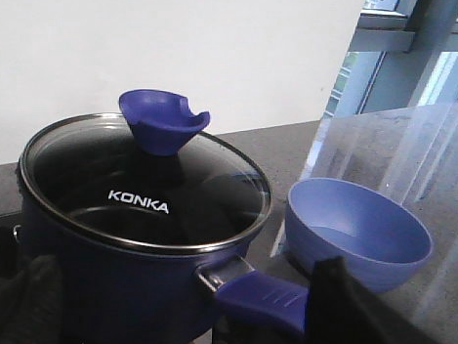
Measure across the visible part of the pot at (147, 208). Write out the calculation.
Physical span ≈ 17.9 cm
Edge pixels: (108, 113), (188, 341)
Span in the image = √((188 − 108)² + (341 − 113)²) = 242 px
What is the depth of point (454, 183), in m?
0.797
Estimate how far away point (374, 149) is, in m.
0.849
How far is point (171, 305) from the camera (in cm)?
28.1
